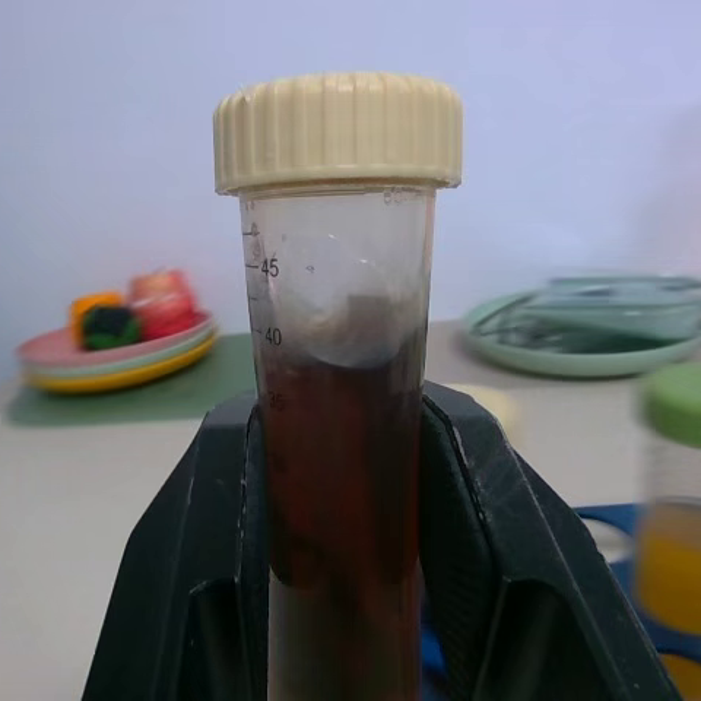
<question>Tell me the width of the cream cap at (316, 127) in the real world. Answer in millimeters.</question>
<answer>12</answer>
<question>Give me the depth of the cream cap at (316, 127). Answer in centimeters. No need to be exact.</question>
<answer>7</answer>
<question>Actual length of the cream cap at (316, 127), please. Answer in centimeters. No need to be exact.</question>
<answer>3</answer>
